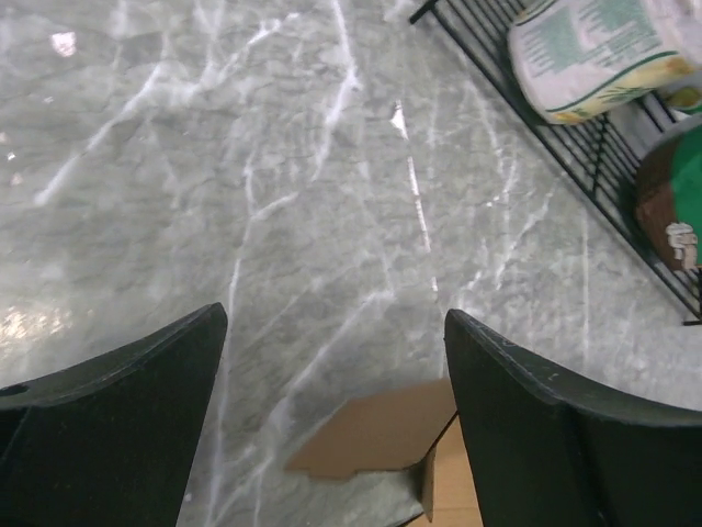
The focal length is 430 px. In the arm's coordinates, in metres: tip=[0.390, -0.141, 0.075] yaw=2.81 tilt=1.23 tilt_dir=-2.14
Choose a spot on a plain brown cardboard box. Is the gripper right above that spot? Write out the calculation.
Plain brown cardboard box: at (357, 445)
Where the gripper would land: (265, 334)
Gap right in the image ≈ 0.052 m
Gap up in the image ≈ -0.051 m
Image right, in the arm's axes = (cos(yaw), sin(yaw)) = (cos(2.81), sin(2.81)) = (-0.946, 0.326)
Image up, in the arm's axes = (-sin(yaw), cos(yaw)) = (-0.326, -0.946)
Move = gap right × image right + gap up × image up = 0.052 × (-0.946, 0.326) + (-0.051) × (-0.326, -0.946) = (-0.033, 0.065) m
Target = tip + move = (0.390, -0.141) + (-0.033, 0.065) = (0.357, -0.076) m
Length of the move = √((-0.033)² + 0.065²) = 0.073 m
Lined up (within 0.02 m)? 0.073 ≥ 0.02, so no
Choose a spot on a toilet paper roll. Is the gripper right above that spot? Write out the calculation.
Toilet paper roll: at (586, 55)
Where the gripper would land: (265, 334)
Gap right in the image ≈ 0.184 m
Gap up in the image ≈ 0.193 m
Image right, in the arm's axes = (cos(yaw), sin(yaw)) = (cos(2.81), sin(2.81)) = (-0.946, 0.326)
Image up, in the arm's axes = (-sin(yaw), cos(yaw)) = (-0.326, -0.946)
Move = gap right × image right + gap up × image up = 0.184 × (-0.946, 0.326) + 0.193 × (-0.326, -0.946) = (-0.237, -0.123) m
Target = tip + move = (0.390, -0.141) + (-0.237, -0.123) = (0.153, -0.264) m
Length of the move = √((-0.237)² + (-0.123)²) = 0.267 m
Lined up (within 0.02 m)? 0.267 ≥ 0.02, so no
